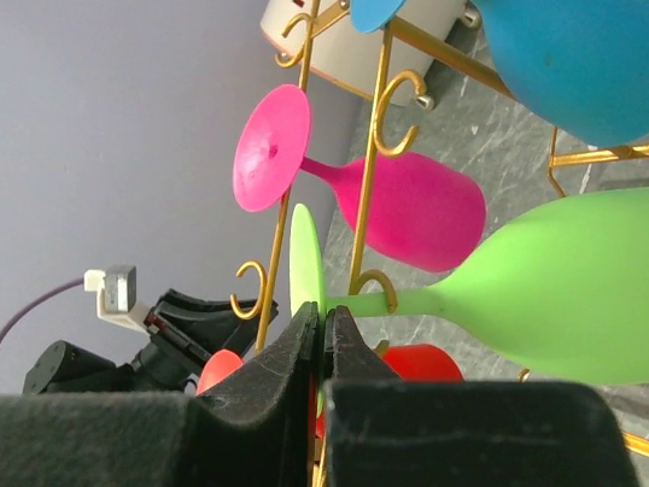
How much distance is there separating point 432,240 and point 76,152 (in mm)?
635

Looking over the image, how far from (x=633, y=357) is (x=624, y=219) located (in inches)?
1.94

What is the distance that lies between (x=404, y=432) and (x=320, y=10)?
608 mm

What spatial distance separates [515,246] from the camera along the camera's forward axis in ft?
0.562

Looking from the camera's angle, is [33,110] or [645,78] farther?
[33,110]

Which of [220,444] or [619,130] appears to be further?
[619,130]

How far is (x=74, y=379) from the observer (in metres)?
0.452

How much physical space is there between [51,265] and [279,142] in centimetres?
64.6

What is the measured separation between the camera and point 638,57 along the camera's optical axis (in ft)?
0.719

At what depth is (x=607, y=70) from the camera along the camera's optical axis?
0.727 ft

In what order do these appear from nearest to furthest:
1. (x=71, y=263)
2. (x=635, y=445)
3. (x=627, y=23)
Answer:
(x=627, y=23) → (x=635, y=445) → (x=71, y=263)

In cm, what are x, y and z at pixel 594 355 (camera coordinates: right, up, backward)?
(9.5, -3.9, -16.2)

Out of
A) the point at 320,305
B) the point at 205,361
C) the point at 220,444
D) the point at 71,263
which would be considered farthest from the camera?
the point at 71,263

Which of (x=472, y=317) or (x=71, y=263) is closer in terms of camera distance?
(x=472, y=317)

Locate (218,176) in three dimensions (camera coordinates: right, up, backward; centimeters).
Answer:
(-18.5, 11.7, -84.6)

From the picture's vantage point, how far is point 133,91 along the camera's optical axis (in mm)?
763

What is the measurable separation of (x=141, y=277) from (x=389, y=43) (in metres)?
0.719

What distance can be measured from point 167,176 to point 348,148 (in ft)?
1.132

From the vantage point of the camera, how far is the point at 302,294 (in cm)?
17.5

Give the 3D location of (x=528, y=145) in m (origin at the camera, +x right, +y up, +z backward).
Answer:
(0.234, 0.113, -0.534)

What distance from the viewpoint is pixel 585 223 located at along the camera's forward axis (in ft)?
0.549

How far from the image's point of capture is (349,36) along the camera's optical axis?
1.894ft

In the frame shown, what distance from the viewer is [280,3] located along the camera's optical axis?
614 mm
